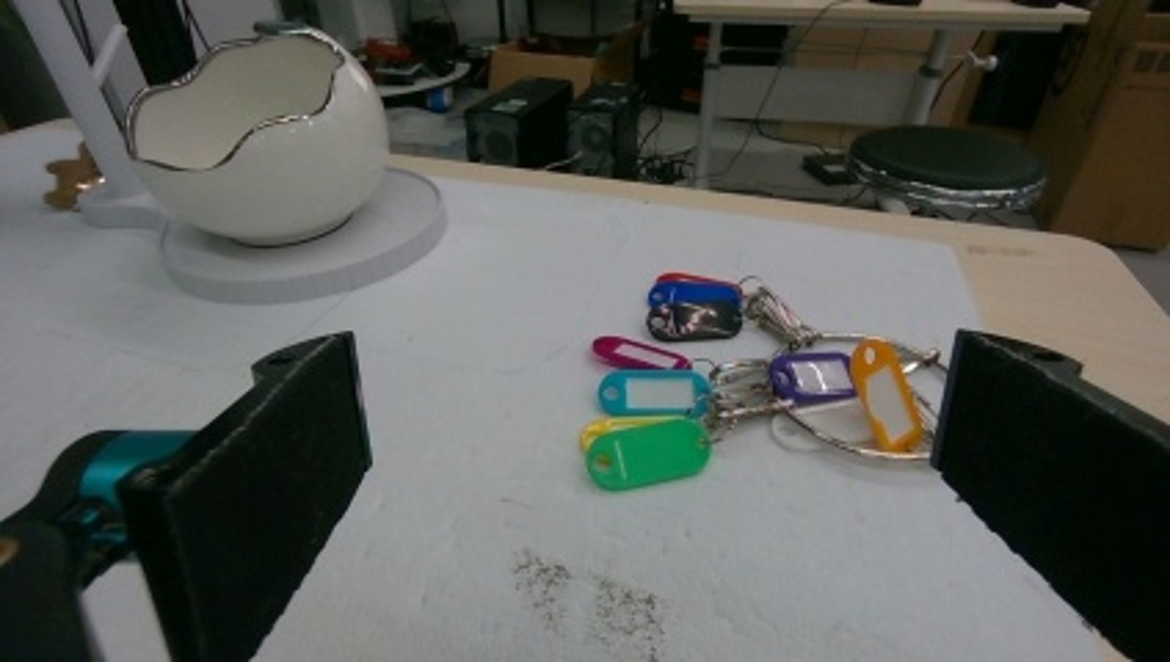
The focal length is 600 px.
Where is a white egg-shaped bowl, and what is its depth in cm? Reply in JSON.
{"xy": [258, 139], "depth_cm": 28.4}
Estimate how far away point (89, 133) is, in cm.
38.2
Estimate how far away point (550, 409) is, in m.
0.253
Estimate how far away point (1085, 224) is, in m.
1.719
